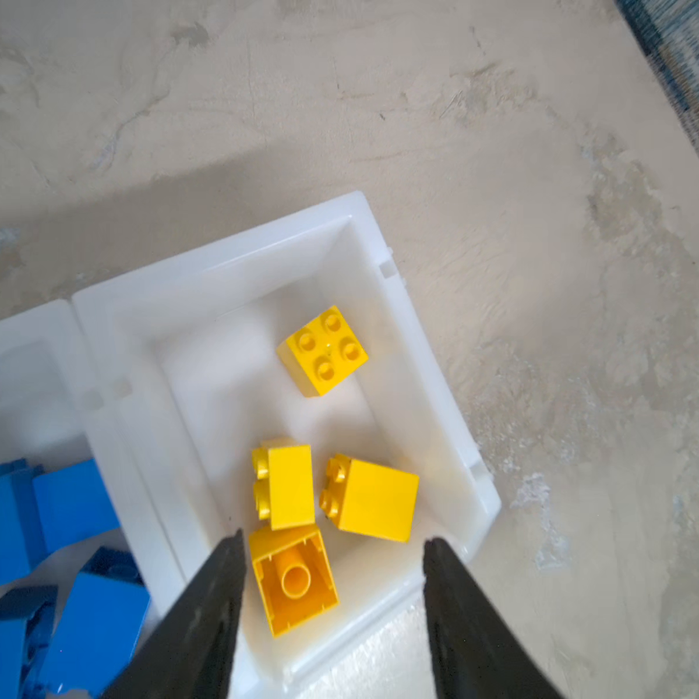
[request] Jaw opening for the small yellow lego at pixel (x=288, y=554)?
[reply] Around 1.3 inches across.
[request] Can you tell how far the small yellow lego at pixel (x=288, y=554) is from the camera?
[reply] Approximately 6.9 inches.
[request] The blue brick at pixel (x=74, y=503) — depth?
[reply] 7.0 inches.
